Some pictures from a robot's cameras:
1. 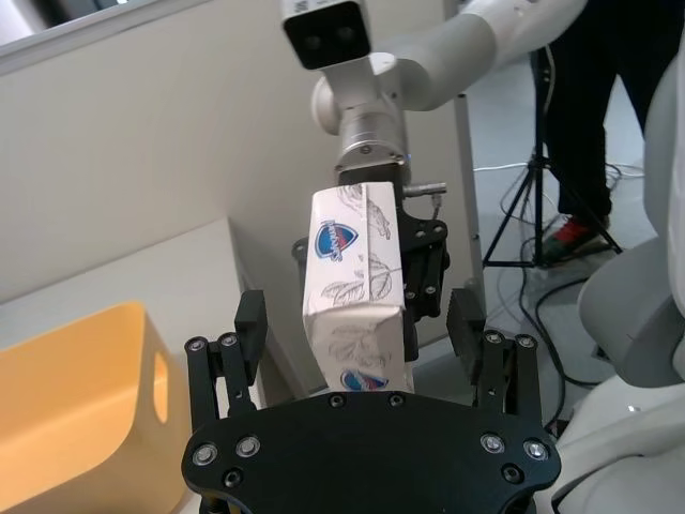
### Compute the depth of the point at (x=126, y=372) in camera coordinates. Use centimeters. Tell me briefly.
48.2 centimetres or so.

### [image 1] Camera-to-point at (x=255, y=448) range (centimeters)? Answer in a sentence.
It's about 10.6 centimetres away.

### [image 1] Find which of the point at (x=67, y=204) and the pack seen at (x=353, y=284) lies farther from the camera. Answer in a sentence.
The point at (x=67, y=204) is the farther one.

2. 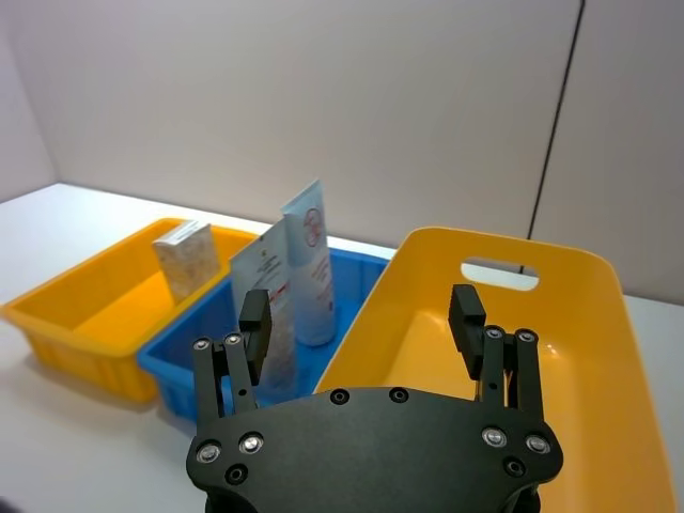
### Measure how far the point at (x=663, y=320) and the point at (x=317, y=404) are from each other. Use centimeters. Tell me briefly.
About 52.9 centimetres, straight-line.

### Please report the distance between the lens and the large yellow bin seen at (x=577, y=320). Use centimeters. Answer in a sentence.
The large yellow bin seen at (x=577, y=320) sits about 39.1 centimetres away.

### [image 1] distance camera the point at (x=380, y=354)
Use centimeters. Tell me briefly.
Roughly 14.2 centimetres.

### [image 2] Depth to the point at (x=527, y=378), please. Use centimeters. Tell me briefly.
Roughly 14.1 centimetres from the viewpoint.

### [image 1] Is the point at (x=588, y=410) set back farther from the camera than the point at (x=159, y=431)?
Yep

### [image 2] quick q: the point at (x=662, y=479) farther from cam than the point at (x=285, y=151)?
Nope

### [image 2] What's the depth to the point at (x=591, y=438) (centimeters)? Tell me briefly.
About 31.4 centimetres.

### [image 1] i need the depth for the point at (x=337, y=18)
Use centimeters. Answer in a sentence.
That's 22.6 centimetres.

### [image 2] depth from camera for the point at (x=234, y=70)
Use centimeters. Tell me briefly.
Roughly 57.6 centimetres.

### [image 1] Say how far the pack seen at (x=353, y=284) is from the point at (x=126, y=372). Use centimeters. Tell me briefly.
About 44.5 centimetres.

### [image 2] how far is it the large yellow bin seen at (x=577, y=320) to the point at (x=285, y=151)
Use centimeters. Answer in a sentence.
It comes to 43.4 centimetres.

